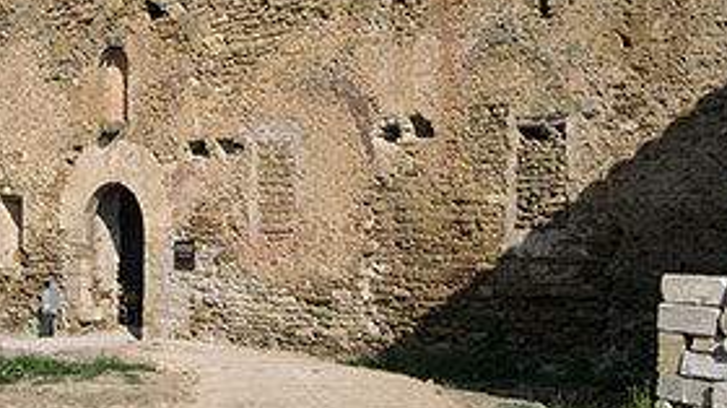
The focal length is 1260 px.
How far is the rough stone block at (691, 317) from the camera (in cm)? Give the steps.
Opposite edges: (656, 317), (718, 322)
Actual span ~ 34.8 cm
Span in the image = sqrt((718 - 656)**2 + (322 - 317)**2) = 62 px
Depth = focal length * actual span / span in the image = 1260 * 34.8 / 62 = 707.2 cm
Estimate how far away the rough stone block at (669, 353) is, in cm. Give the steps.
Opposite edges: (671, 332), (671, 374)
Actual span ~ 23.5 cm
Span in the image = 374 - 332 = 42 px
Depth = focal length * actual span / span in the image = 1260 * 23.5 / 42 = 705.0 cm
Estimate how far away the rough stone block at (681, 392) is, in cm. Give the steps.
Opposite edges: (656, 385), (709, 395)
Actual span ~ 30.0 cm
Span in the image = sqrt((709 - 656)**2 + (395 - 385)**2) = 54 px
Depth = focal length * actual span / span in the image = 1260 * 30.0 / 54 = 700.0 cm
